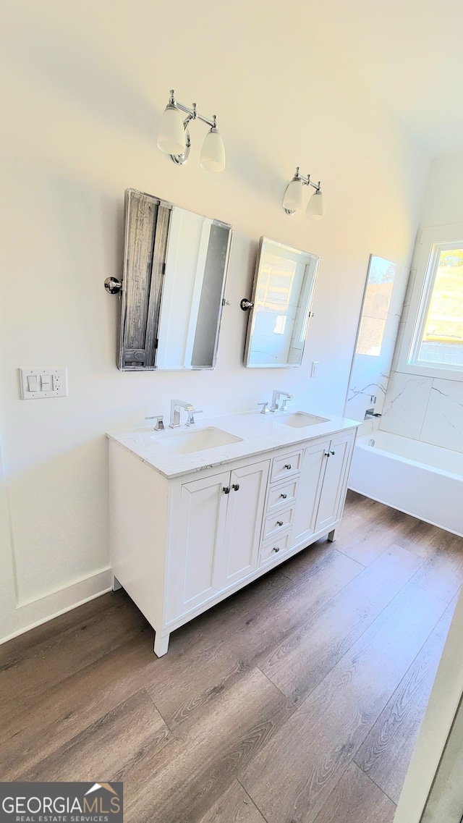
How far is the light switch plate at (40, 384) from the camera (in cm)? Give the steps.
Opposite edges: (19, 384), (67, 381)
Real span ≈ 18.9 cm
Span in the image = sqrt((67 - 19)^2 + (384 - 381)^2) = 48 px
Focal length ≈ 340 px
Depth = focal length * real span / span in the image = 340 * 18.9 / 48 = 133.9 cm
